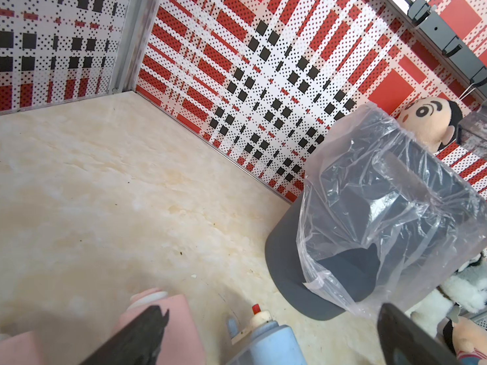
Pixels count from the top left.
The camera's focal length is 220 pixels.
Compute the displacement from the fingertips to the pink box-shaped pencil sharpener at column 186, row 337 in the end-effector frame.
6.8 centimetres to the left, 9.4 centimetres down, 4.9 centimetres forward
